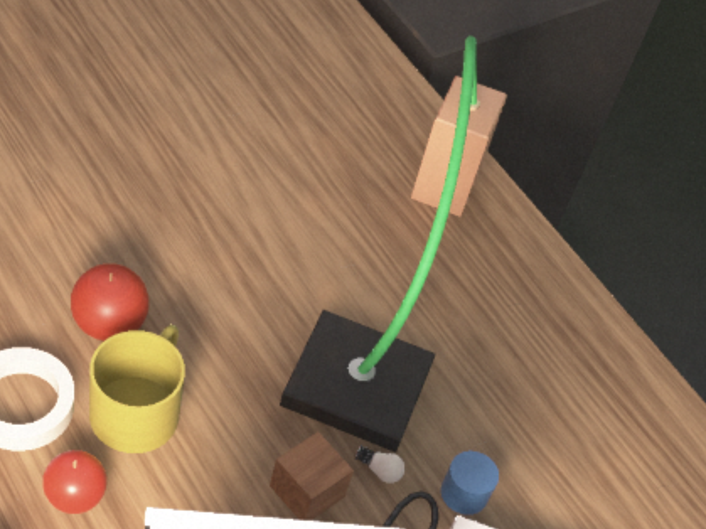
Estimate depth: the block at (310, 477). Give it in m. Digits only.
1.25
Estimate the camera's range to the bulb at (381, 464). Give it in m. Digits only.
1.31
farther from camera: pixel (469, 459) than pixel (438, 164)?
Nope
How far is pixel (391, 235) from me, looking through this camera in m? Digits only.
1.53
Tell me how far into the scene pixel (248, 511) sits, measured from the camera. Give it in m. Digits only.
1.28
Report the depth value at pixel (337, 403). Give it in m. Digits only.
1.34
Length of the straight line joining the bulb at (381, 464) and pixel (438, 164) in m? Digits only.
0.38
How far from the camera would you say pixel (622, 283) is in m? Digits only.
2.50
